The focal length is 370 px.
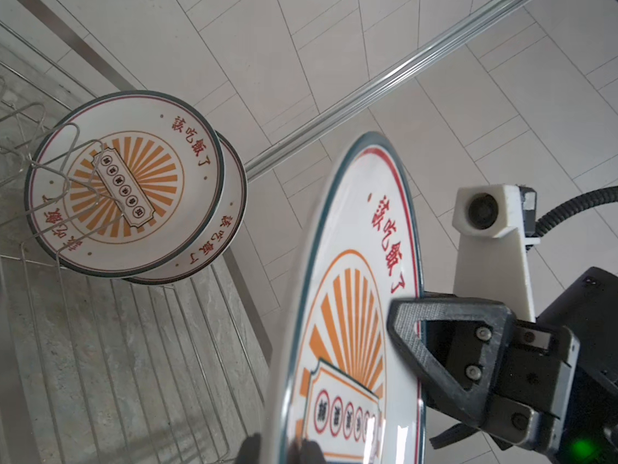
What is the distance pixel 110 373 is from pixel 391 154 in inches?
12.36

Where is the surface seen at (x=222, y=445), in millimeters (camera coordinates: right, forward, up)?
(-107, 428, -242)

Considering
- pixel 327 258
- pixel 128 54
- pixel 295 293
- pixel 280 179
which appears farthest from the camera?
pixel 280 179

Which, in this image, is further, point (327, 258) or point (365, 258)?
point (365, 258)

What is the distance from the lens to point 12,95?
37.7cm

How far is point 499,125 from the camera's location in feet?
2.763

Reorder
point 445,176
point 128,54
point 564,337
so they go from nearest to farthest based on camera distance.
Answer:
1. point 564,337
2. point 128,54
3. point 445,176

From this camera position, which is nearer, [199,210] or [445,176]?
[199,210]

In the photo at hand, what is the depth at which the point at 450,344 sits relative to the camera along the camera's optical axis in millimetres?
224

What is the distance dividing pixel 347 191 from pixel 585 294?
0.772ft

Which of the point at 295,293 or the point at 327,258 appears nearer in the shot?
the point at 295,293

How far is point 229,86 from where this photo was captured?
0.694 m

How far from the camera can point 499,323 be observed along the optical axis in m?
0.218

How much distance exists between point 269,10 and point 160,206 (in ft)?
1.405

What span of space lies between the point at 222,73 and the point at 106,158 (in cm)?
38.4

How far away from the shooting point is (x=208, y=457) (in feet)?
1.288

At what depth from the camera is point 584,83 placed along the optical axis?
0.828m

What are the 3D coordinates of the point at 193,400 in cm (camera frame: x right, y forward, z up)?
(-13.9, 42.0, -18.8)

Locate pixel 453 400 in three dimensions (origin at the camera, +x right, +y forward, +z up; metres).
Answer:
(0.078, 0.206, -0.086)

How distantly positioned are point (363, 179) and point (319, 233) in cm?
6.0

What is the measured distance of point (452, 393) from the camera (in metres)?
0.206

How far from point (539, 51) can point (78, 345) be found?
100.5 centimetres

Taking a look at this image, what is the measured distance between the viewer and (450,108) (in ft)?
2.858
